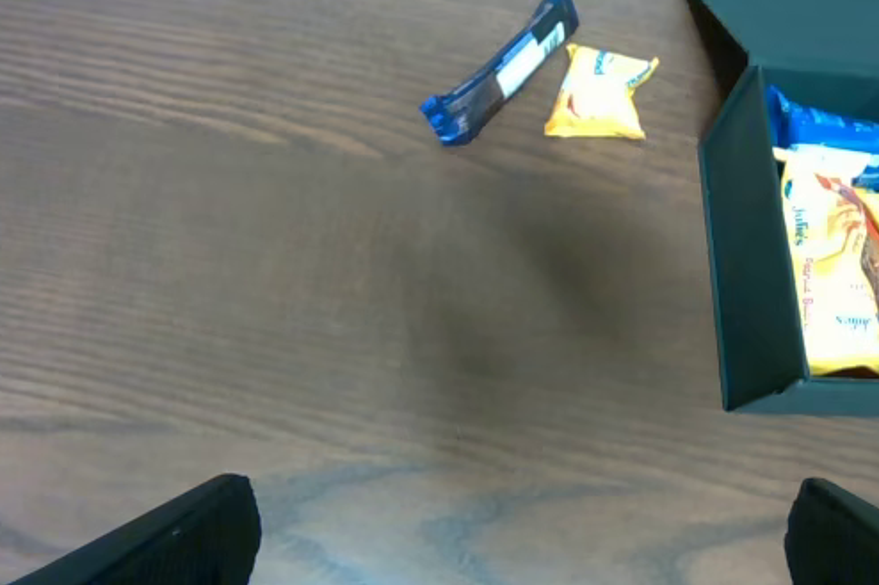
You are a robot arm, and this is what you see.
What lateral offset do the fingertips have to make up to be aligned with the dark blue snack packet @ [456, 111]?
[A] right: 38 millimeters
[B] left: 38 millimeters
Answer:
[B]
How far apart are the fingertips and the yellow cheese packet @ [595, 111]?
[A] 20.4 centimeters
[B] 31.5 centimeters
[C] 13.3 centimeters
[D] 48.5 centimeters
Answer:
[B]
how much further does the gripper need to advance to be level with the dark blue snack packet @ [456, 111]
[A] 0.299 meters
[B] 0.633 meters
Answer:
[A]
